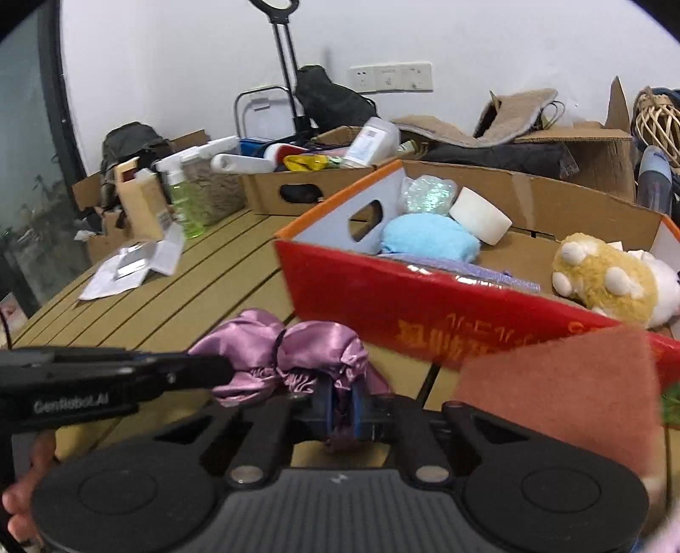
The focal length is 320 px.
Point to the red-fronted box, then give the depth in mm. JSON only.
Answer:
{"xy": [382, 306], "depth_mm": 178}

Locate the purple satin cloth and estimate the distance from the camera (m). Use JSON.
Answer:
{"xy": [297, 353], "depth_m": 0.124}

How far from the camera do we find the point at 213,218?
0.45 metres

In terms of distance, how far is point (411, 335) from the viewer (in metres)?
0.18

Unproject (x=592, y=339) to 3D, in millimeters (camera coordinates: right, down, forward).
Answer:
(110, 14, 106)

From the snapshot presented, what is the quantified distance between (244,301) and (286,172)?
19.6 cm

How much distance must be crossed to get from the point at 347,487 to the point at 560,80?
3.010ft

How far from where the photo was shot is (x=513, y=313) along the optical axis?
131 mm

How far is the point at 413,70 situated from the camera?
2.235 ft

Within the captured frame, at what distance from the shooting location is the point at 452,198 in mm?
288

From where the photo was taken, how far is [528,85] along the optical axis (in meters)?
0.55

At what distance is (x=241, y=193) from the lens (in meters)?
0.48

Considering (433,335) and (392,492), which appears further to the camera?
(433,335)

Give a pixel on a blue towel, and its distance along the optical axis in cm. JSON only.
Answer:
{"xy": [429, 238], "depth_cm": 24.7}

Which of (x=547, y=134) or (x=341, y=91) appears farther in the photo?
(x=341, y=91)

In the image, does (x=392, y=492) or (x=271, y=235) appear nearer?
(x=392, y=492)

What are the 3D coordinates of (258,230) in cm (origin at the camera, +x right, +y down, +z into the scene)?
(-10.9, -10.2, 39.9)

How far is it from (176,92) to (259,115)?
1.728 feet

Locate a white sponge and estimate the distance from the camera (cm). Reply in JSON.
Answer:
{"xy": [480, 217], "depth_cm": 26.8}

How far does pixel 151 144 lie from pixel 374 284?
1416mm

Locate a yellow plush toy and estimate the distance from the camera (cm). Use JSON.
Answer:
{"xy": [603, 277], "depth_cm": 16.1}

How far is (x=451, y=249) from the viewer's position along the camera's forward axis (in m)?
0.24
